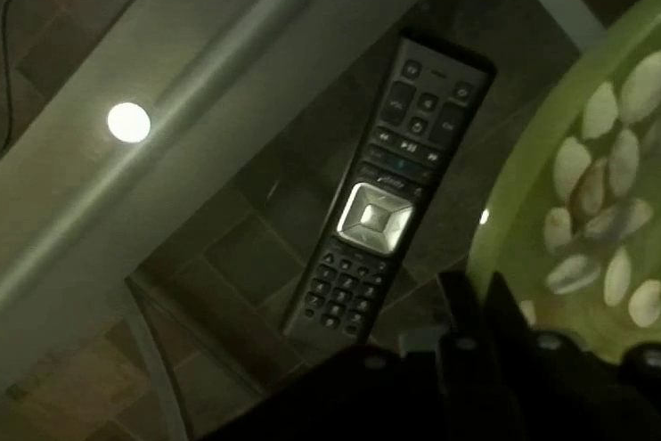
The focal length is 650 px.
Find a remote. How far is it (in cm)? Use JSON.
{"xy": [432, 93], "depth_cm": 31.7}
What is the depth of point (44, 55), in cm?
116.5
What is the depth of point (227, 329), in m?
1.304
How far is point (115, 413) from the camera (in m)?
1.458
